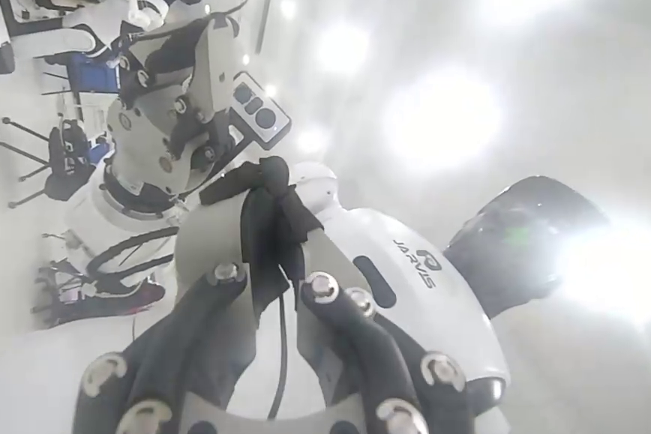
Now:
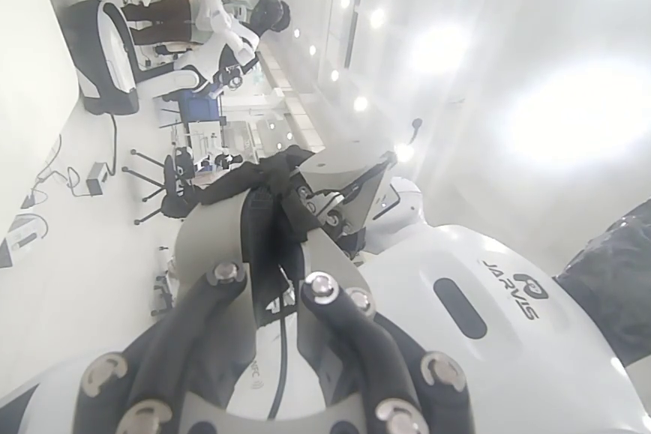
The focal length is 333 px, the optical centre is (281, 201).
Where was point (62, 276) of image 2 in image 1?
out of view
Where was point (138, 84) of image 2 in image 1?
[13, 38]
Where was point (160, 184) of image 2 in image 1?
[44, 161]
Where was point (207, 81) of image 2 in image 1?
[105, 46]
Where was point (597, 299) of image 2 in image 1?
[470, 269]
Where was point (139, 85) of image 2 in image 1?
[14, 39]
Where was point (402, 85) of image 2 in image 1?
[310, 77]
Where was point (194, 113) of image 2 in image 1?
[88, 82]
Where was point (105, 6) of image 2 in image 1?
out of view
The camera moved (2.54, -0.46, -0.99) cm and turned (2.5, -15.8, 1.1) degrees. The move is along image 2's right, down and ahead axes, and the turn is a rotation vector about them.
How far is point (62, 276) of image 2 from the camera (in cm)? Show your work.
Same point in image 1: out of view, so can't triangulate
Depth by eye ≈ 171.9 cm
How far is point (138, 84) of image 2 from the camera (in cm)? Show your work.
Same point in image 1: (13, 38)
Lens distortion: small
With the camera's turn undone = (13, 38) rotated by (-2.5, 15.8, -1.1) degrees = (140, 82)
Disparity in x = 140 - 138 = 2 px, too small to triangulate
Depth by eye ≈ 244.3 cm
